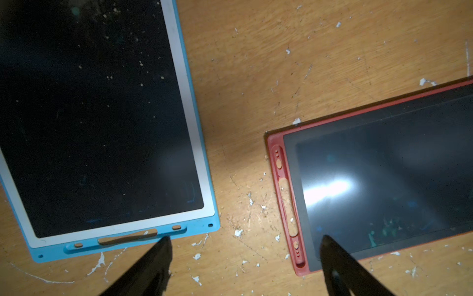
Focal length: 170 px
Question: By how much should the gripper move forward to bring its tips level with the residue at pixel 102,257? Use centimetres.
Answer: 4.1 cm.

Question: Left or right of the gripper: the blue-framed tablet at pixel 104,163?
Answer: Left.

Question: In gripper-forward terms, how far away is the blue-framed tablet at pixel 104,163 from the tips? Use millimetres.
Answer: 64 mm.

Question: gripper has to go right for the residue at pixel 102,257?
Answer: Nope.

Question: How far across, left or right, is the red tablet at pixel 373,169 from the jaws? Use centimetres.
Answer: Right 12.4 cm.

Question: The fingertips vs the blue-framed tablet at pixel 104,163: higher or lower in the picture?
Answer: Lower.

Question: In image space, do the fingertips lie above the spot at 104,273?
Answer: Yep.

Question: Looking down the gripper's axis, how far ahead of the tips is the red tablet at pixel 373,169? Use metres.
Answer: 0.068 m.

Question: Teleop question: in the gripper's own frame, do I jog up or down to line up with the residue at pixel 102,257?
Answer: Down.

